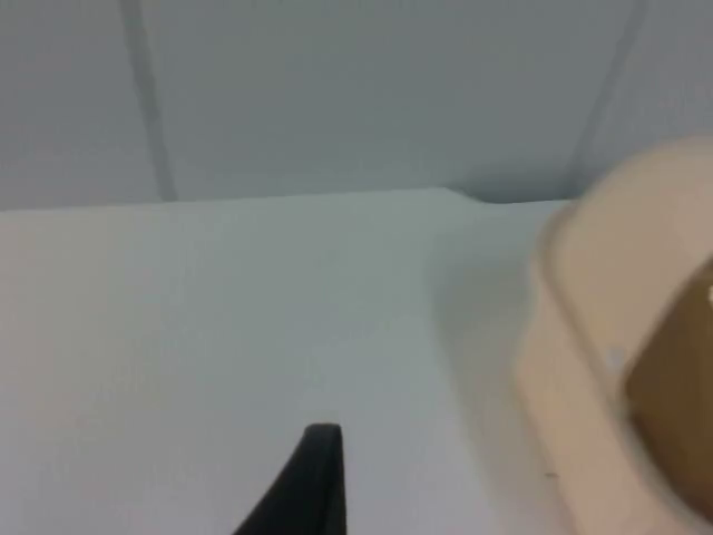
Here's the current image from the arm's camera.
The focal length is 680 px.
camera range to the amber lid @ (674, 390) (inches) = 14.0
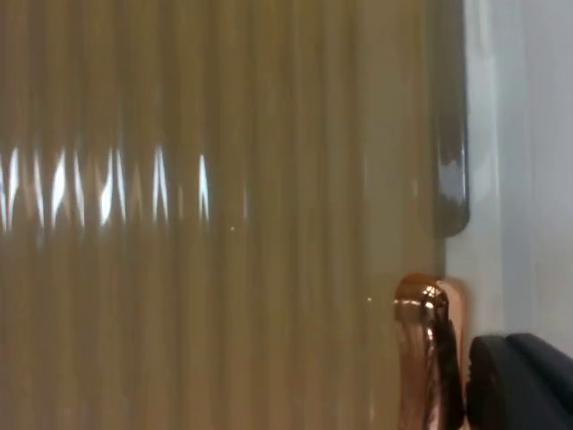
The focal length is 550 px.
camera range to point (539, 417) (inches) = 3.3
